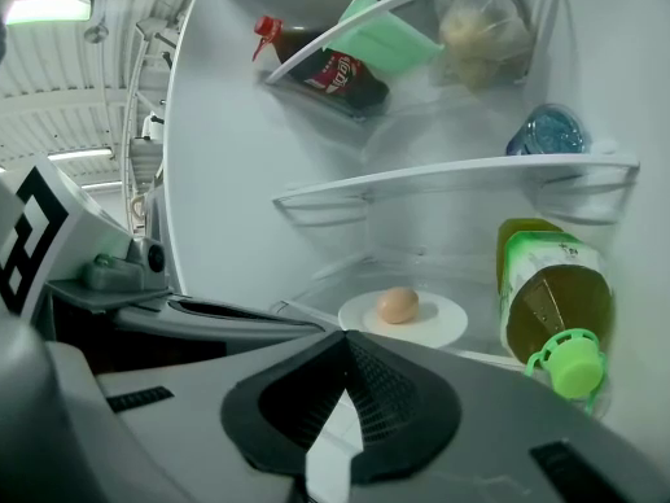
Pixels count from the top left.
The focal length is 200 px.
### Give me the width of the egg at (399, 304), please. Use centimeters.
4.7cm

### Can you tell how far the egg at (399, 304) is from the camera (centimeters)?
21.0cm

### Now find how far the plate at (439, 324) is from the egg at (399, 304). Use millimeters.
56mm

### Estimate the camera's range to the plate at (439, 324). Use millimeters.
206mm

